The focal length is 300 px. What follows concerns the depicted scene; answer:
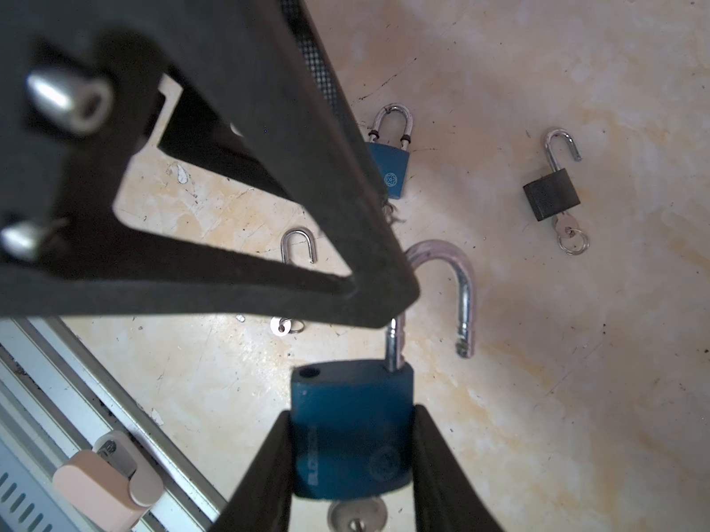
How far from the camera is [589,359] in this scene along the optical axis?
0.23 metres

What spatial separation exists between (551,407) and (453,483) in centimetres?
21.7

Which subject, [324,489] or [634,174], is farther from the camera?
[634,174]

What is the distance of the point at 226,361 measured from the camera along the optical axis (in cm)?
24.2

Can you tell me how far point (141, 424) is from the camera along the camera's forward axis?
243 mm

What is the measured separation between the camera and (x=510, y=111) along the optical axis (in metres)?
0.24

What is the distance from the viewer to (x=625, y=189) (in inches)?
9.30

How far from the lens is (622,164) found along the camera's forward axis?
0.778 ft

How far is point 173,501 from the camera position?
23.8 cm

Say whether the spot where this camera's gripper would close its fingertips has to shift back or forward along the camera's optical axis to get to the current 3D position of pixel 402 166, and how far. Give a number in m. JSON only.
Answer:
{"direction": "forward", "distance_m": 0.136}

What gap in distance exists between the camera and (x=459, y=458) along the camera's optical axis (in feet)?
0.76

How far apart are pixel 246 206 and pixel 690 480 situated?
385 millimetres

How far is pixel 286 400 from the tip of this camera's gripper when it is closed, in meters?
0.16

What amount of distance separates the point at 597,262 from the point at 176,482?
0.37m

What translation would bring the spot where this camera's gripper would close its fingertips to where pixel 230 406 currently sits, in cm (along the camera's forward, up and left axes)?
(14.4, -5.7, 9.7)

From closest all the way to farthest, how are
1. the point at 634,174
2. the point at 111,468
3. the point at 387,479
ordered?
the point at 387,479 → the point at 111,468 → the point at 634,174

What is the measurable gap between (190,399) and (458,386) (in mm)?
215

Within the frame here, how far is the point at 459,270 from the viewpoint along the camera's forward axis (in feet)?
0.31

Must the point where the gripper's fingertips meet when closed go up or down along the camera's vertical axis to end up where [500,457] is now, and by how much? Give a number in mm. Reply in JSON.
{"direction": "down", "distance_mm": 86}

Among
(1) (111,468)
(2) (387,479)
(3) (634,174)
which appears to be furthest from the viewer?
(3) (634,174)

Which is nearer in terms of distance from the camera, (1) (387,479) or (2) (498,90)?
(1) (387,479)

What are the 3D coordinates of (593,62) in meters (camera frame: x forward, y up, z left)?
(0.242, 0.154, -0.190)

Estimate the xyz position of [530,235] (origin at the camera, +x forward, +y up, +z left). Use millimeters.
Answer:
(237, 23, -137)

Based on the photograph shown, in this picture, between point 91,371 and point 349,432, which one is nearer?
point 349,432

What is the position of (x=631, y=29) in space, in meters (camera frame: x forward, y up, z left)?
(0.242, 0.178, -0.221)

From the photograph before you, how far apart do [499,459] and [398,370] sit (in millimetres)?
201

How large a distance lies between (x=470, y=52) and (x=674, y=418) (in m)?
0.30
